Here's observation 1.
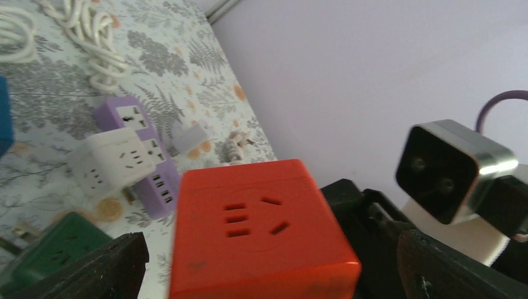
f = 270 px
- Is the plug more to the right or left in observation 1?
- left
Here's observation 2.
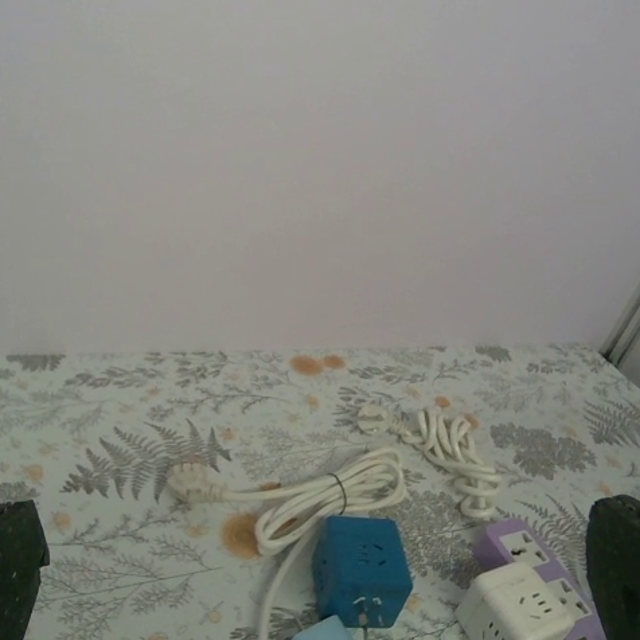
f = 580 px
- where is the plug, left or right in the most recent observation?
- right
